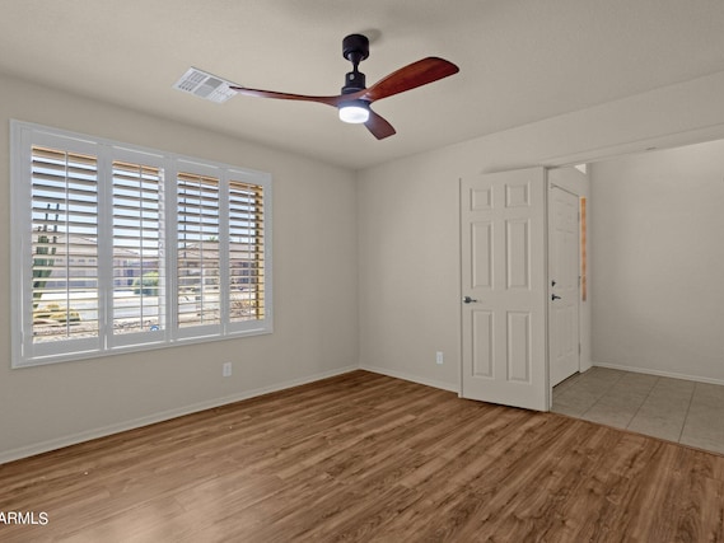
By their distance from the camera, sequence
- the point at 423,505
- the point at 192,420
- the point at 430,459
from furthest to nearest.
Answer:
the point at 192,420, the point at 430,459, the point at 423,505

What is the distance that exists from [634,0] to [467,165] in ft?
7.25

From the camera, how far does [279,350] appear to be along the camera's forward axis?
4.40m

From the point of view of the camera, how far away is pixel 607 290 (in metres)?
5.17

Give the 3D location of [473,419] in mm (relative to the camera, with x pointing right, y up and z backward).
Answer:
(996, -1312, -3450)

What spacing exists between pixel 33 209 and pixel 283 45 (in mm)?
2175

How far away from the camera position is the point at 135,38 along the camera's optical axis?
2331 mm

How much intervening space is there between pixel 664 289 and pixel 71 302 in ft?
20.2

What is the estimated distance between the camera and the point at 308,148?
4363mm

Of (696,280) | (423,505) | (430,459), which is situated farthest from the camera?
(696,280)

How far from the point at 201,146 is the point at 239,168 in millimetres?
415

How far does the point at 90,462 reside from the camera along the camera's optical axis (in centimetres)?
271

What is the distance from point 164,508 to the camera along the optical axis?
2181mm

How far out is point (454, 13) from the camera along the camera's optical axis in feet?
6.91

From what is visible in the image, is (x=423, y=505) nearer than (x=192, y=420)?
Yes

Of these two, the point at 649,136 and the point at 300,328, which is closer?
the point at 649,136

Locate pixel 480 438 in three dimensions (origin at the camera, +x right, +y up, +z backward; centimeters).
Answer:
(93, -131, -305)

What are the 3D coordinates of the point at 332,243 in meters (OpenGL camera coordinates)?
(-0.38, 0.36, -5.03)

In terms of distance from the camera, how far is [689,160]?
4.54 meters

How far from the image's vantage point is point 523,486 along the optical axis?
235 centimetres

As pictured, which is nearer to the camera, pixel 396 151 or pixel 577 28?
pixel 577 28

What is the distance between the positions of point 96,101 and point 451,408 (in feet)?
13.4

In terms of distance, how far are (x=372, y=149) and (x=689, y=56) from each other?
275 centimetres
